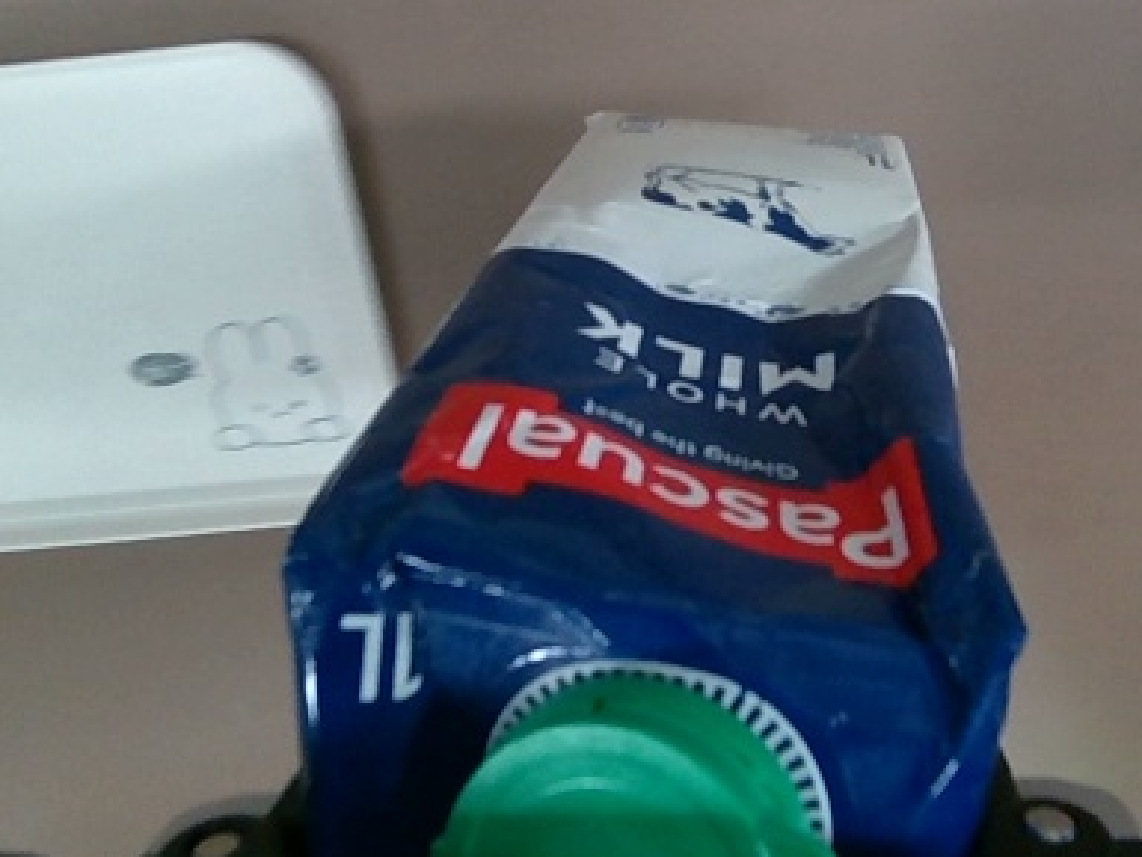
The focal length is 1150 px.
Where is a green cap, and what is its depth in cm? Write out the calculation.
Pixel: (627, 846)
Edges: (443, 833), (817, 833)
Span in pixels = 817 - 443 = 374 px
True span ≈ 3.5 cm
Depth = focal length · true span / span in pixels = 1150 · 3.5 / 374 = 10.8 cm
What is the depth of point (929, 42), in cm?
45.5
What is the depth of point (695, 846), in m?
0.103
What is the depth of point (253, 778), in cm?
59.9
